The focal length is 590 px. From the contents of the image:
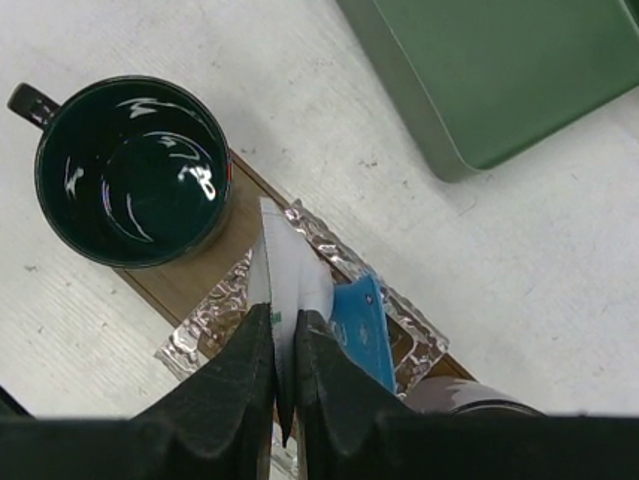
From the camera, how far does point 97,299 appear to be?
36.7cm

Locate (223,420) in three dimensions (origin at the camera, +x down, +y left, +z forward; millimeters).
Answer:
(24, 13, 77)

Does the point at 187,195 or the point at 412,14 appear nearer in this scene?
the point at 187,195

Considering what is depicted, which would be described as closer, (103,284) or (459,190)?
(103,284)

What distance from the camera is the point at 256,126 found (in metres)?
0.383

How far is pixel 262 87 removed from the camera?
0.385 metres

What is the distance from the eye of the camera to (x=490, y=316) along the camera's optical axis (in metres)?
0.392

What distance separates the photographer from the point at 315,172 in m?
0.385

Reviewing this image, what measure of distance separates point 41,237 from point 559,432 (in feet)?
1.256

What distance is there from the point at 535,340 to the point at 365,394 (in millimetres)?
336

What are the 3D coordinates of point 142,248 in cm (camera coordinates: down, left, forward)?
(0.5, 10.3, 33.8)

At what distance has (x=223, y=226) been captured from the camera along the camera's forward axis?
0.324 metres

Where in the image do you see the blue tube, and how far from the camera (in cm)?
(362, 326), 22.2 cm

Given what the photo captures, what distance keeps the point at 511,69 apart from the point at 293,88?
14.8cm

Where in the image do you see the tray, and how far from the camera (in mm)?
(172, 287), 350 mm

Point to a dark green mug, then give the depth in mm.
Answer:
[130,187], 345 mm

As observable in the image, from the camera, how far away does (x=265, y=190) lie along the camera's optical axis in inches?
13.97

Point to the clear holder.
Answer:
(209, 326)

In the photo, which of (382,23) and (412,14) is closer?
(382,23)

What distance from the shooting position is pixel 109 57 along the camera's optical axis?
1.233 feet

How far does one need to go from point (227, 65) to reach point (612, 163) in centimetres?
26.8

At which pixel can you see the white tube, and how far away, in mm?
(281, 265), 148 mm
